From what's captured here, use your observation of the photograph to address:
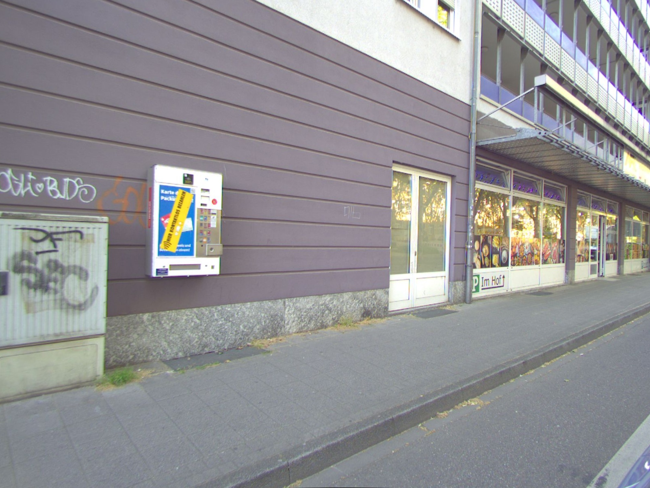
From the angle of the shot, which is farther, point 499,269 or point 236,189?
point 499,269

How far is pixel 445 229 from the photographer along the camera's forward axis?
781 cm

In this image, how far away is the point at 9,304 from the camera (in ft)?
10.3

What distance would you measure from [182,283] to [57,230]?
130 cm

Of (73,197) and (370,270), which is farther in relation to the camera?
(370,270)

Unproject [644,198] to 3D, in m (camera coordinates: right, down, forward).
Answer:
(14.00, -1.92, 16.99)

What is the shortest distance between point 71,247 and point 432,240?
5823 millimetres

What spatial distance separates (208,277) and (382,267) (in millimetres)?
2911

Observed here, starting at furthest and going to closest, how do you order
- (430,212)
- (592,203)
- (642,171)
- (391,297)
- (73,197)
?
(592,203)
(642,171)
(430,212)
(391,297)
(73,197)

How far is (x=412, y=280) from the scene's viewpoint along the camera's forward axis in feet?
23.3

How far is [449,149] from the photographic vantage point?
7530mm

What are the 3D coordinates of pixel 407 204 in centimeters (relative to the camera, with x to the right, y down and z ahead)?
(145, -67, 700)

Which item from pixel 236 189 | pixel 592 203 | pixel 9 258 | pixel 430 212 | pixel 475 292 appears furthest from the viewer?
pixel 592 203

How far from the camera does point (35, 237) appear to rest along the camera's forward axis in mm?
3228

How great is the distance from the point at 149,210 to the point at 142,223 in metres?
0.14

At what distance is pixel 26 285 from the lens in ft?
10.5

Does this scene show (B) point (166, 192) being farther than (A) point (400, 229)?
No

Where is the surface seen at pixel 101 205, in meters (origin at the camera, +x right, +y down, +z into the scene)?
(-2.05, -0.35, 3.81)

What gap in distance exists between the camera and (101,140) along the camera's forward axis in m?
3.81

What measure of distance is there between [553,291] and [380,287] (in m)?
6.41

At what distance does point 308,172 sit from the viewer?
17.7 ft

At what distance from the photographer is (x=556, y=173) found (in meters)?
11.2

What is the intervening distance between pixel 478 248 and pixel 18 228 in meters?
7.81
